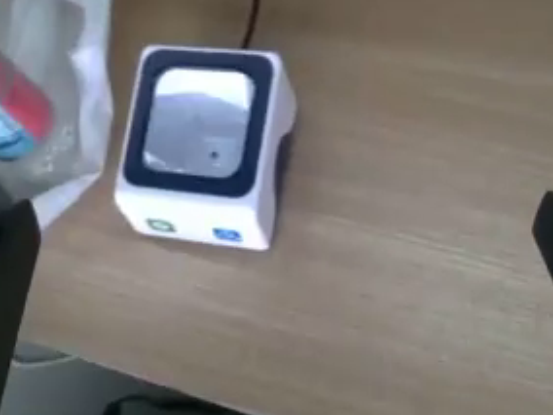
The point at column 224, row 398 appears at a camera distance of three hundred ninety-six millimetres.
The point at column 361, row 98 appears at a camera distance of four hundred fifty-five millimetres.
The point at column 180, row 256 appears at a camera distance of four hundred thirty-one millimetres.
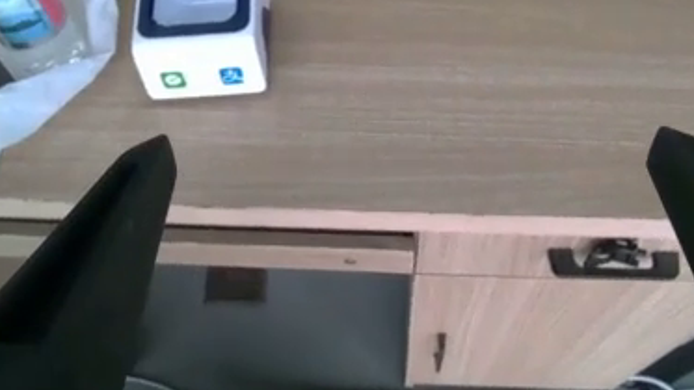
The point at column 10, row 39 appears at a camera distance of four hundred sixty-one millimetres.
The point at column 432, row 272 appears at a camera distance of six hundred thirteen millimetres.
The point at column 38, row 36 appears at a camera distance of four hundred sixty-four millimetres.
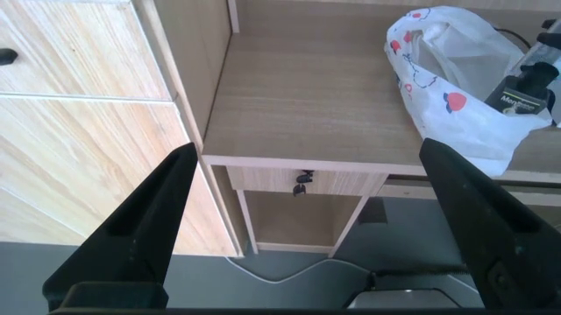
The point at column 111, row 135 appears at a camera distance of four hundred twenty-seven millimetres.
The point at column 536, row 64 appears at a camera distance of three hundred eighty-eight millimetres.
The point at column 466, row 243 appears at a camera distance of ninety-eight millimetres.
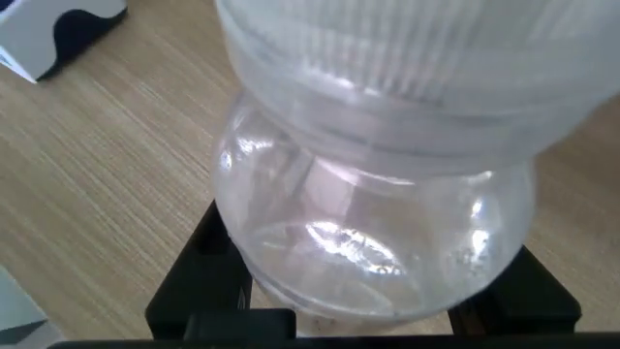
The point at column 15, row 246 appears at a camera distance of two hundred twenty-two millimetres.
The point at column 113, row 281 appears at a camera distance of two hundred fifteen millimetres.
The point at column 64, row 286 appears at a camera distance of two hundred thirteen millimetres.
